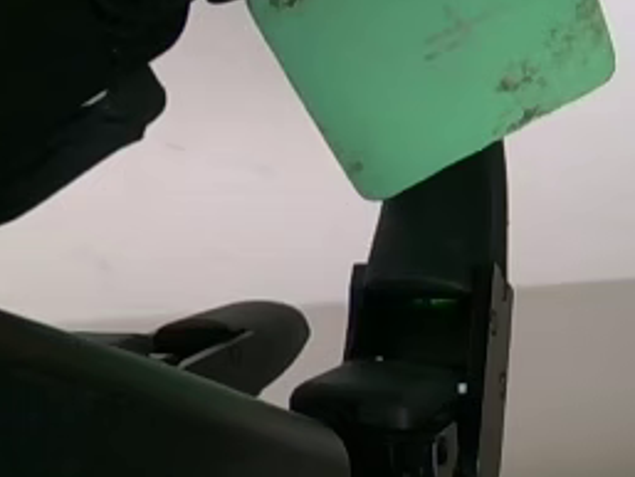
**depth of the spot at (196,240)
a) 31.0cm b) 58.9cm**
b) 58.9cm

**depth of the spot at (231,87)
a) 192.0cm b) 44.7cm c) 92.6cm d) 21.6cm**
b) 44.7cm

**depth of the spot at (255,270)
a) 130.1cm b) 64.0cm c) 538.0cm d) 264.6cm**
b) 64.0cm

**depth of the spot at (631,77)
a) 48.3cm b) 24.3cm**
a) 48.3cm

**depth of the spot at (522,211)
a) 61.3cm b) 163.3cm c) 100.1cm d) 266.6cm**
a) 61.3cm

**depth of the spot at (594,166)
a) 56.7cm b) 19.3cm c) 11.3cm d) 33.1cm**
a) 56.7cm

